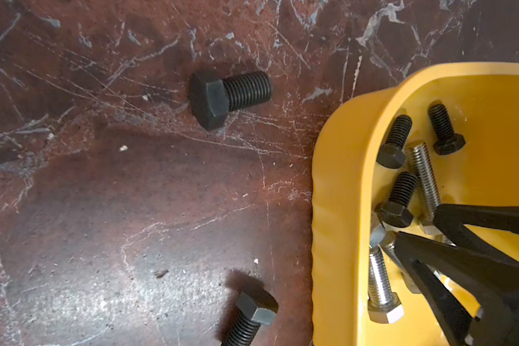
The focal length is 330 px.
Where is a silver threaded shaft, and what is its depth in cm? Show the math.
Location: (418, 152)
Endpoints: (417, 144), (433, 214)
Size in pixels = √((433 - 417)² + (214 - 144)²) = 72 px
Real size ≈ 4.9 cm
Distance = focal length · real size / size in pixels = 330 · 4.9 / 72 = 22.5 cm
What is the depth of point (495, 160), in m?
0.240
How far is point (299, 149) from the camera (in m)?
0.203
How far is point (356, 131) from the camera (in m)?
0.159
